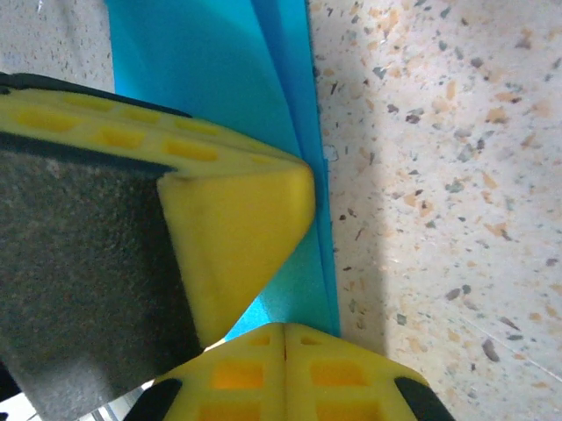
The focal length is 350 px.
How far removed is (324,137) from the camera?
0.082 metres

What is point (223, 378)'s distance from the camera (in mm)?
71

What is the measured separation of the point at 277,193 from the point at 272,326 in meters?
0.039

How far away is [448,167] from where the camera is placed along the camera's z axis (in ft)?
0.216

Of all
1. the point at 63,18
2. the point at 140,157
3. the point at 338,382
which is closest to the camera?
the point at 140,157

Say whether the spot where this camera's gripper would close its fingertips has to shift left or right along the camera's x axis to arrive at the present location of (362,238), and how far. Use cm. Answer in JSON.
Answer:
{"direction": "right", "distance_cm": 1.7}

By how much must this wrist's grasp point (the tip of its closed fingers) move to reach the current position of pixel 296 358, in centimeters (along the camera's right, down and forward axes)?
(0.2, -0.5, -2.2)

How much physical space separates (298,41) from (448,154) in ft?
0.148

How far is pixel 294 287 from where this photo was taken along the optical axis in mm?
91

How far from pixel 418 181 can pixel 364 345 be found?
4.0 centimetres

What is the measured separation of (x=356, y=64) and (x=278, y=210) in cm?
3.8

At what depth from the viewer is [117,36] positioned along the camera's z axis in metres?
0.134

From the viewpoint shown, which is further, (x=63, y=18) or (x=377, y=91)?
(x=63, y=18)

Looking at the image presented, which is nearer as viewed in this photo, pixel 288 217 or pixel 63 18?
pixel 288 217

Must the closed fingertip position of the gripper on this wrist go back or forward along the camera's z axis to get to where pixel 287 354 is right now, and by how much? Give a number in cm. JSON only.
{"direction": "back", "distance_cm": 2.0}

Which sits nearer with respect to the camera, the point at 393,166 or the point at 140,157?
the point at 140,157

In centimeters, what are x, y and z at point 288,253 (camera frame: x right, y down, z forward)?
(0.1, 0.8, 7.3)

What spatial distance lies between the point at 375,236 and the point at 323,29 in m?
0.050

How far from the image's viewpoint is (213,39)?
0.099 metres

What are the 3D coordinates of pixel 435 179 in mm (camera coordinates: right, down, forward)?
(30, -7, 67)

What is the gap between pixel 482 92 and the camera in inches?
2.40

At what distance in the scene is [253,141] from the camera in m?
0.090

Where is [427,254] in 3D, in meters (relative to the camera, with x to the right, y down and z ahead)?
(0.029, 0.008, 0.070)

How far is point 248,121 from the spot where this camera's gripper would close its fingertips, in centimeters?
6.1

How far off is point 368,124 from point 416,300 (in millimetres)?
39

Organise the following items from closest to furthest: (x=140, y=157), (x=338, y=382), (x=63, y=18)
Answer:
(x=140, y=157)
(x=338, y=382)
(x=63, y=18)

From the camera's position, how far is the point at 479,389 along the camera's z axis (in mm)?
66
